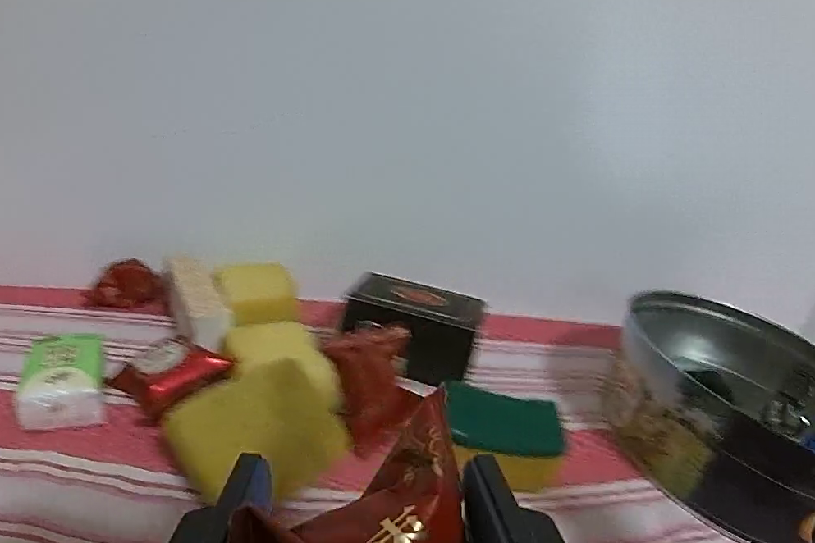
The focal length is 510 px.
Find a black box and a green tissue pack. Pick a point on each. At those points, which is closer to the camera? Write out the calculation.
Black box: at (411, 326), depth: about 31.1 cm
Green tissue pack: at (63, 380), depth: about 24.3 cm
Compare the depths: 24.3 < 31.1
Closer to the camera: green tissue pack
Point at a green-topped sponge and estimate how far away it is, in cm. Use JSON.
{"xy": [501, 429], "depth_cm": 25.0}
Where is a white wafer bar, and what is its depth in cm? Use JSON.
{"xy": [194, 298], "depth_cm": 32.5}
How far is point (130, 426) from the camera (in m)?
0.260
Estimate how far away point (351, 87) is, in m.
0.347
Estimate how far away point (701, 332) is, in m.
0.384
